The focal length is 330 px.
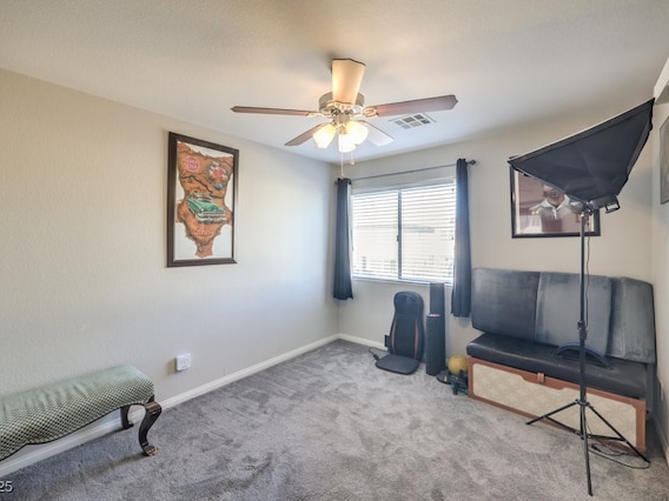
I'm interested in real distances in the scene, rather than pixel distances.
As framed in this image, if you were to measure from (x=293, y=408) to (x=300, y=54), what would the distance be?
97.9 inches

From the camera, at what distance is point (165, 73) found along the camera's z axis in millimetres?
1940

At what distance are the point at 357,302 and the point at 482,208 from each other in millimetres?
1876

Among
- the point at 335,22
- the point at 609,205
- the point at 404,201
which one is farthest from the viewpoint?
the point at 404,201

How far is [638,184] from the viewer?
255 cm

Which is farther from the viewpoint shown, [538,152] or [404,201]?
[404,201]

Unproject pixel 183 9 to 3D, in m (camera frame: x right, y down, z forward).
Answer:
(-0.67, -1.06, 1.42)

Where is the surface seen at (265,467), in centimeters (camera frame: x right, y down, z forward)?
(-42, 130, 195)

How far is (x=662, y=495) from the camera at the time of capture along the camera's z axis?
1778 millimetres

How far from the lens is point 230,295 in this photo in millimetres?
3111

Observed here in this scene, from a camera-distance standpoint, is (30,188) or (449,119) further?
(449,119)

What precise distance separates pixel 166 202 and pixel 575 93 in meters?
3.13

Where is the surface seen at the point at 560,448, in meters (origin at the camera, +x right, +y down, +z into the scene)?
(1.44, 1.27, 2.15)

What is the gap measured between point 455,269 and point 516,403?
127 centimetres

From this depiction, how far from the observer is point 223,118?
104 inches

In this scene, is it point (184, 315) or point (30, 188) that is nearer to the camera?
point (30, 188)

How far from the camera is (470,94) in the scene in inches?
90.7

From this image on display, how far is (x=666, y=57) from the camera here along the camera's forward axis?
186 centimetres

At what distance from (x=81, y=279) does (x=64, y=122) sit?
104 cm

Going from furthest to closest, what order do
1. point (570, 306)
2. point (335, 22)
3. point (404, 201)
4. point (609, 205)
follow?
point (404, 201) > point (570, 306) > point (609, 205) > point (335, 22)

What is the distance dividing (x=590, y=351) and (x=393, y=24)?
2445 mm

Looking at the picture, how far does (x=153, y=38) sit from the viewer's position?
1.60 metres

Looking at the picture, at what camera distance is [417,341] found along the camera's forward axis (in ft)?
11.9
